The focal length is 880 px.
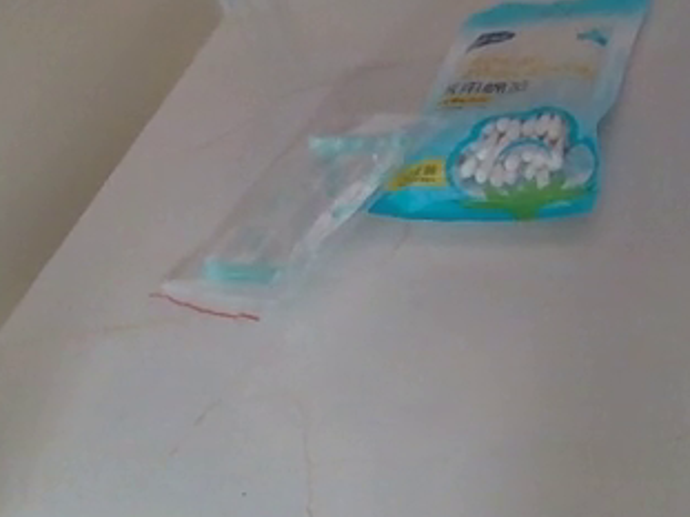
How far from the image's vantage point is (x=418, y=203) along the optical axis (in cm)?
34.3

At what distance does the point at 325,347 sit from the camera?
321 mm

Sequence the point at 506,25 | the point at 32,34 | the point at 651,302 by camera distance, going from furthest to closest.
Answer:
1. the point at 32,34
2. the point at 506,25
3. the point at 651,302

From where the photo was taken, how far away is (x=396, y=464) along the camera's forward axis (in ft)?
0.902

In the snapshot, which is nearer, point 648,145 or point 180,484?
point 180,484

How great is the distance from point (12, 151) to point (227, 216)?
0.136m

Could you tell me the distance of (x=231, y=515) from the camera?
0.282m

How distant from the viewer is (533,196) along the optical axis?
0.325 metres

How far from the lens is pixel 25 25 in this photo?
0.465 meters

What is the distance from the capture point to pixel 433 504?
0.260m

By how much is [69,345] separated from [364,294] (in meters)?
0.131

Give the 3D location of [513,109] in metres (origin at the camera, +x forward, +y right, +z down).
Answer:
(0.360, 0.070, -0.062)

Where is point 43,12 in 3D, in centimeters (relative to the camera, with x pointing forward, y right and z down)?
(47.7, -16.7, -13.7)

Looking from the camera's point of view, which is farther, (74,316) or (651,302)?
(74,316)

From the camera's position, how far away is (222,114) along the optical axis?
0.474m

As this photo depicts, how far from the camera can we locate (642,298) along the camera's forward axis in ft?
0.944

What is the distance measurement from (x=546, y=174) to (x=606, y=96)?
0.056 m

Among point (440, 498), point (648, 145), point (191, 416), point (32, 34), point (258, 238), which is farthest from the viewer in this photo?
point (32, 34)

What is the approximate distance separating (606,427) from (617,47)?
0.644ft

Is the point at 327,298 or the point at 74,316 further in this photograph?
the point at 74,316

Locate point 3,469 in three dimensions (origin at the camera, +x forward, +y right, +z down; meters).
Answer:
(0.332, -0.127, 0.078)

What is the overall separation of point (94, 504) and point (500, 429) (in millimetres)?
140

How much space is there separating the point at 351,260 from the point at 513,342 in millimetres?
83
